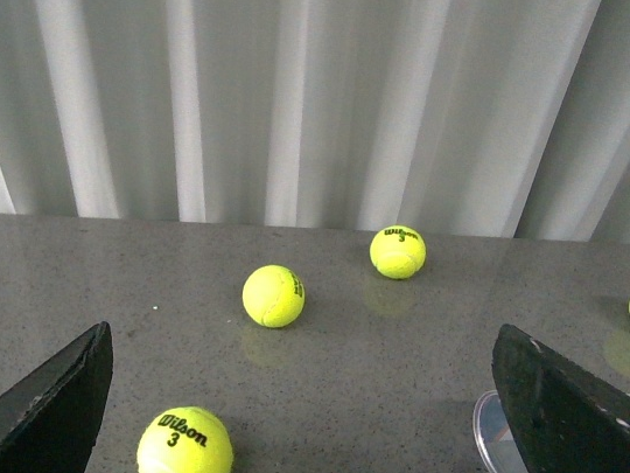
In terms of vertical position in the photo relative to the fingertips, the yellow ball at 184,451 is further down.
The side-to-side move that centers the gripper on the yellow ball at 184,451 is 57 millimetres left.
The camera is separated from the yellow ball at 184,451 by 314 millimetres.
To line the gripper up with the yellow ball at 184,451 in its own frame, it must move 209 millimetres down.
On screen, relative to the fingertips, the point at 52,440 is lower.
